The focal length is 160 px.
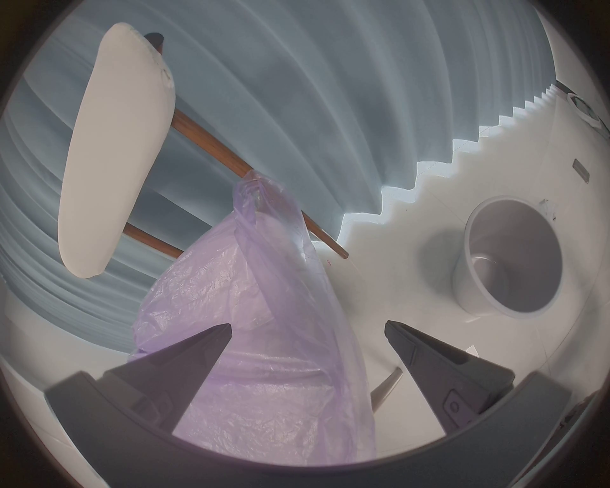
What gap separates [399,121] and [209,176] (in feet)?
1.64

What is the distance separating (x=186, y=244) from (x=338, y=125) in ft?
1.64

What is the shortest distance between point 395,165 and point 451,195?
0.27 meters

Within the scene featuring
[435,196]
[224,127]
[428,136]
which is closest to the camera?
[224,127]

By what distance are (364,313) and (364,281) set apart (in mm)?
108

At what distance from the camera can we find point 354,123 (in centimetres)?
36.7

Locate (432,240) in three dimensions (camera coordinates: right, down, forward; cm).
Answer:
(42.4, -1.1, 45.7)

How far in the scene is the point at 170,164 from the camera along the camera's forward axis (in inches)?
11.32

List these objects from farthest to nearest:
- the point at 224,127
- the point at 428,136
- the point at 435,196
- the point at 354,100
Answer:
the point at 435,196
the point at 428,136
the point at 354,100
the point at 224,127

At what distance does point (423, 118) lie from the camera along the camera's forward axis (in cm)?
36.7

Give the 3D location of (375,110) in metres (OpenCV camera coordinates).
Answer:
(0.177, -0.333, 0.319)

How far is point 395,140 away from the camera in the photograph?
0.37 metres

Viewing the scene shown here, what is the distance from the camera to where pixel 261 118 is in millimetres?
319

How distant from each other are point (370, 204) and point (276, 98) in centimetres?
40.0

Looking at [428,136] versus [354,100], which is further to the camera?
[428,136]

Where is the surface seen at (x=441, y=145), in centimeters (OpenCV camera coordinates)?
(47.9, -34.3, 41.6)

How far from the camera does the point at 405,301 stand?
1.413ft

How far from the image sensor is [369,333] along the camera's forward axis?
1.464 ft

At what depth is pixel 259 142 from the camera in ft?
1.09

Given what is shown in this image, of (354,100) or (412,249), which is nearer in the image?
(354,100)

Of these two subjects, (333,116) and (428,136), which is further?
(428,136)

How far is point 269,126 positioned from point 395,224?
52.0 centimetres

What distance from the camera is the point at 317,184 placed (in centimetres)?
49.2
